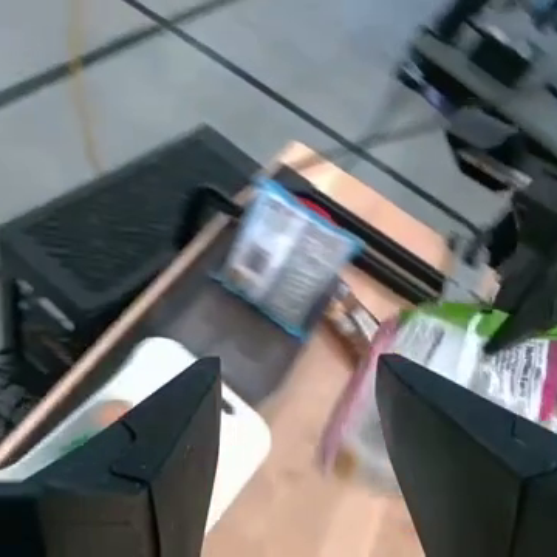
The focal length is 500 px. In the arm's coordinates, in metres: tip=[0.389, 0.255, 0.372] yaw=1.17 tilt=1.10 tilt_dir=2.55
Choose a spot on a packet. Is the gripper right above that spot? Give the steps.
Packet: at (435, 333)
Spot straight below the gripper: below the picture
Error right in the picture ≈ 0.118 m
Error up in the picture ≈ 0.090 m
Picture right, in the arm's axes = (cos(yaw), sin(yaw)) = (cos(1.17), sin(1.17)) = (0.390, 0.921)
Picture up, in the arm's axes = (-sin(yaw), cos(yaw)) = (-0.921, 0.390)
Move = error right × picture right + error up × picture up = 0.118 × (0.390, 0.921) + 0.090 × (-0.921, 0.390) = (-0.037, 0.144) m
New position = tip + move = (0.389, 0.255) + (-0.037, 0.144) = (0.352, 0.399) m
Length of the move = √((-0.037)² + 0.144²) = 0.149 m
Lined up (within 0.02 m)? 0.149 ≥ 0.02, so no
